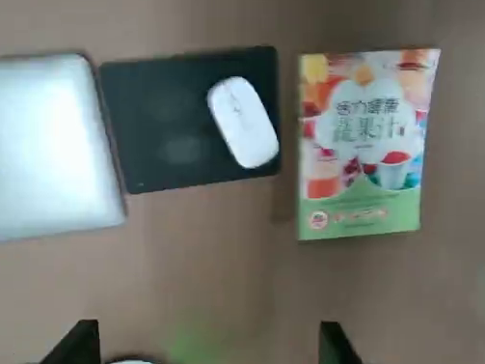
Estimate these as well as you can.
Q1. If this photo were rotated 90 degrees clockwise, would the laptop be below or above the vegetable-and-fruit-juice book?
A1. above

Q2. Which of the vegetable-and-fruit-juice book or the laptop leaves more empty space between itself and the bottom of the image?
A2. the vegetable-and-fruit-juice book

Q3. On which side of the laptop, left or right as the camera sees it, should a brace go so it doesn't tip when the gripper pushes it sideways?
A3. left

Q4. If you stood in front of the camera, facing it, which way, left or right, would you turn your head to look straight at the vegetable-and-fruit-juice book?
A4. left

